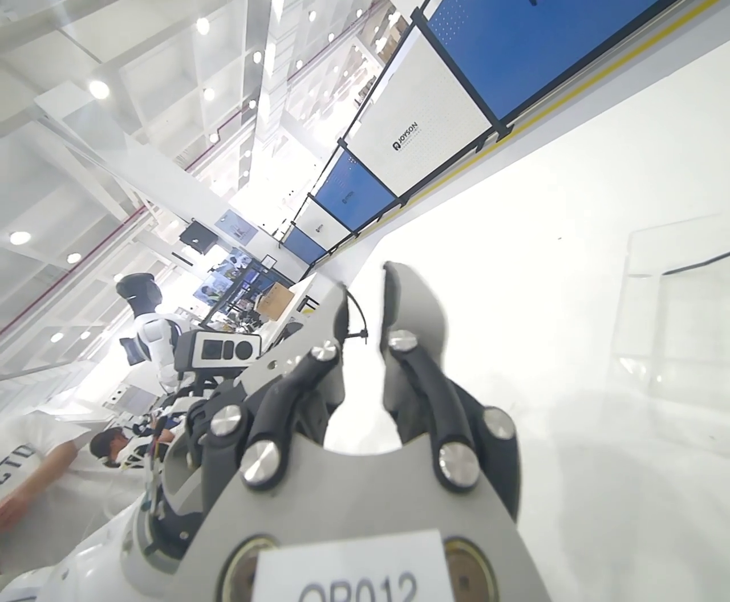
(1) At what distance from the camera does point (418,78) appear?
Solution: ~80.8in
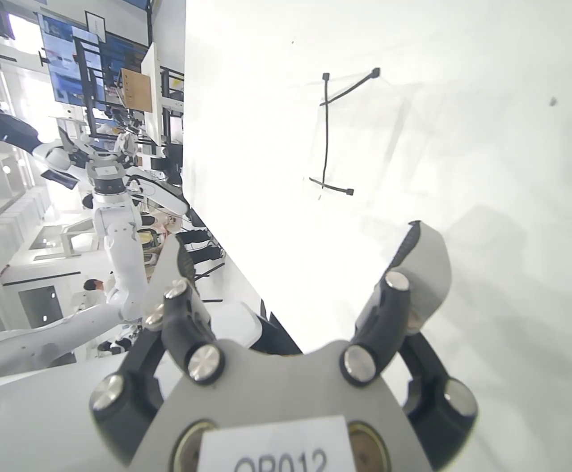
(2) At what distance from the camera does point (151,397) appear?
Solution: ~2.6in
